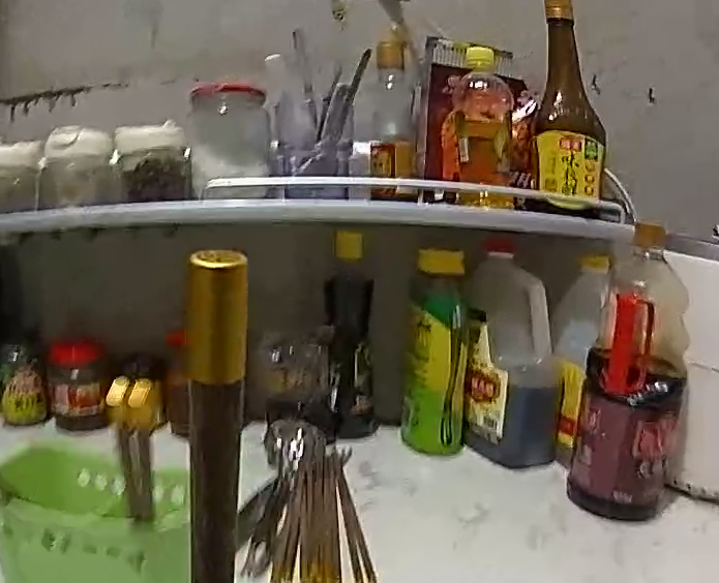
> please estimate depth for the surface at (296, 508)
I'd say 22.2 inches.
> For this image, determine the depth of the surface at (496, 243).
It's roughly 30.3 inches from the lens.
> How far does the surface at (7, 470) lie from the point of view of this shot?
Its depth is about 13.1 inches.
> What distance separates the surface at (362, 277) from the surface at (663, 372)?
About 14.5 inches apart.
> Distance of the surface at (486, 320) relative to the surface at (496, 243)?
3.8 inches
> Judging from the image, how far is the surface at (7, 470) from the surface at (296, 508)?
11.7 inches or so.
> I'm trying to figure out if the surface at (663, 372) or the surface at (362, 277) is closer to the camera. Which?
Pretty sure it's the surface at (663, 372).
